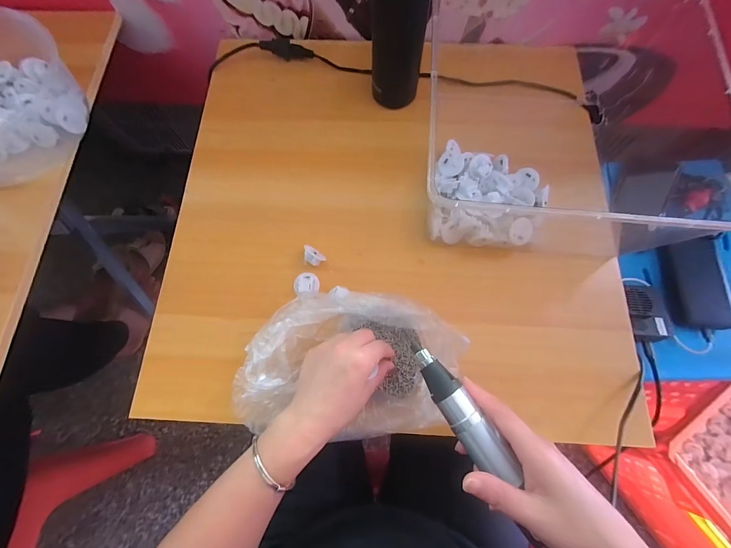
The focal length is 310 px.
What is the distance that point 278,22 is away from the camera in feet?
1.84

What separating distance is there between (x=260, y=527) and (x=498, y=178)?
0.46m

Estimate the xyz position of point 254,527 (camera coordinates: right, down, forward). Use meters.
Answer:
(-0.100, 0.228, 0.281)

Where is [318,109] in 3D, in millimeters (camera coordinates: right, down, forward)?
(-79, -275, 523)

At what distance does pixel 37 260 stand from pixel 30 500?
0.57 meters

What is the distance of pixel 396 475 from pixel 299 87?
633mm

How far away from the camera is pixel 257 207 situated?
46.8 centimetres

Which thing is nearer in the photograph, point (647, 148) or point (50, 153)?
point (50, 153)

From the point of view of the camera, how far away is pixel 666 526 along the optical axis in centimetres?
72.5

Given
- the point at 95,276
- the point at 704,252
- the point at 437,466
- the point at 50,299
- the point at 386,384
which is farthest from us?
the point at 95,276

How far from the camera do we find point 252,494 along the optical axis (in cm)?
27.7

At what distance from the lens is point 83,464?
2.416 feet

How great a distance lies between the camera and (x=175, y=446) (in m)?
0.82

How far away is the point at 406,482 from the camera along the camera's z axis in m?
0.44

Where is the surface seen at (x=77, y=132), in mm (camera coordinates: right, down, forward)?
(-408, -201, 444)

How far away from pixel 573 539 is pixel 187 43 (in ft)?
2.89

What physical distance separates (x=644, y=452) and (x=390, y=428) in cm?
60.9

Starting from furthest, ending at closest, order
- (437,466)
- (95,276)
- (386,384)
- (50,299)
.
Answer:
(95,276), (50,299), (437,466), (386,384)

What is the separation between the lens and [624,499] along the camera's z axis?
81.3 cm

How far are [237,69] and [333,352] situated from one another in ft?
1.71

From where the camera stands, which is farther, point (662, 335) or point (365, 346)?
point (662, 335)

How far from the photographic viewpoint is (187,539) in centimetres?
25.9

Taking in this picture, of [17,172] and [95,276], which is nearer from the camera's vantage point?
[17,172]
